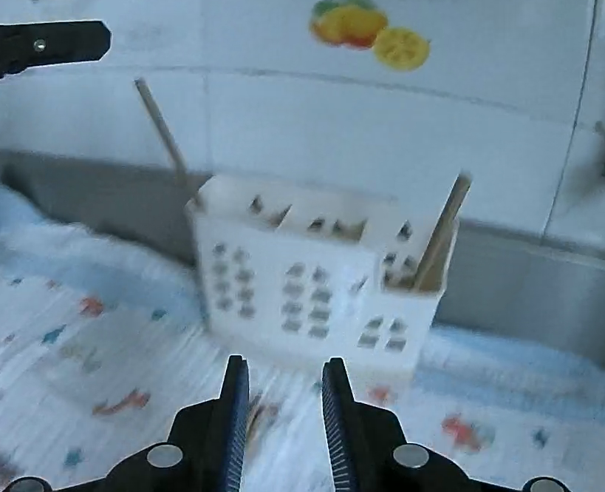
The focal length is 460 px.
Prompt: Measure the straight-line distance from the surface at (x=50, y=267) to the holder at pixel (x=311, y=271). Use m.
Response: Around 0.347m, point to point.

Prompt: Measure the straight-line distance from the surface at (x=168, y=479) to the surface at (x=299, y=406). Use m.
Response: Around 0.294m, point to point.

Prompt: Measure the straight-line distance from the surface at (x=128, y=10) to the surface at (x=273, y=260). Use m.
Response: Around 0.287m, point to point.

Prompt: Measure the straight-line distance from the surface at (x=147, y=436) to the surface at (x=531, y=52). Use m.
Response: Around 0.424m, point to point.

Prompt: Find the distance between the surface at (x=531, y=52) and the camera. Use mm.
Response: 304mm, roughly.

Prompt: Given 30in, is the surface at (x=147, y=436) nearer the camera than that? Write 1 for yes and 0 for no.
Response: 1

